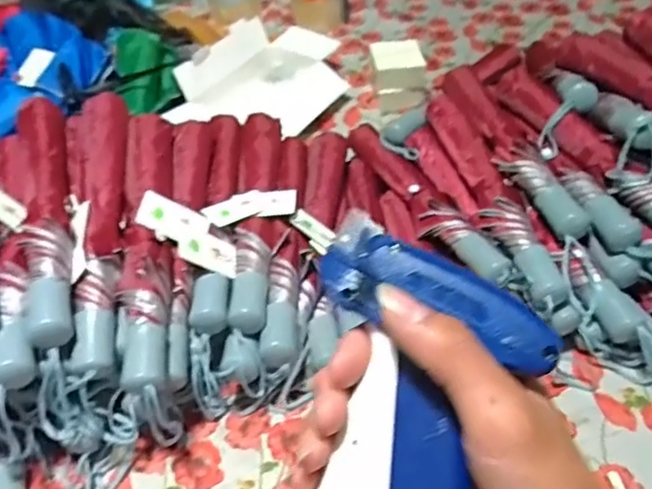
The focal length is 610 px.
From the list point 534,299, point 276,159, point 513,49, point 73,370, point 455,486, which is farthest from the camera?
point 513,49

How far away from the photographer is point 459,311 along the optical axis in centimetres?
24.6

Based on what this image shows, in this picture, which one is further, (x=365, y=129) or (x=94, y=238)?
(x=365, y=129)

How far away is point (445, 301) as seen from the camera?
9.73 inches

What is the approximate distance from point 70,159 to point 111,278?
190 mm

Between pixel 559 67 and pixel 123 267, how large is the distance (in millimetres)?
612

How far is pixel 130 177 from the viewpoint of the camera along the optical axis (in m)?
0.671

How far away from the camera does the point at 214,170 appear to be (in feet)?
2.457

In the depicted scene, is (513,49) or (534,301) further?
(513,49)

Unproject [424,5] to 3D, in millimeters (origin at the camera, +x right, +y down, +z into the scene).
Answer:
(194, -469, 1193)

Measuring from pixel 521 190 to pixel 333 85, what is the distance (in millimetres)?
413

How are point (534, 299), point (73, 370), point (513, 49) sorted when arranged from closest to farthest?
point (73, 370)
point (534, 299)
point (513, 49)

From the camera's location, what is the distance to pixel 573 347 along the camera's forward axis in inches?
25.00

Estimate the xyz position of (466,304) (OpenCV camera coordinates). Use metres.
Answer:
(0.057, 0.024, 0.245)

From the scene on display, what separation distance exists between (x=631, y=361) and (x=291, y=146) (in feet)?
1.563

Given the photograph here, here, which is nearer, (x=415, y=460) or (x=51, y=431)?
(x=415, y=460)

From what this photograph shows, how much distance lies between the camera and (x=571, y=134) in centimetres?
70.8

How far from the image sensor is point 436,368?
0.755 feet

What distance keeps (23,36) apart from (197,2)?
368 millimetres

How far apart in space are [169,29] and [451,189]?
2.336ft

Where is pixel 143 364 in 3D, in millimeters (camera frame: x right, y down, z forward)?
(-161, 106, 537)

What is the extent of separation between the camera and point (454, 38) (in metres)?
1.096

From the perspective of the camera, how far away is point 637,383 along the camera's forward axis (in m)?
0.616
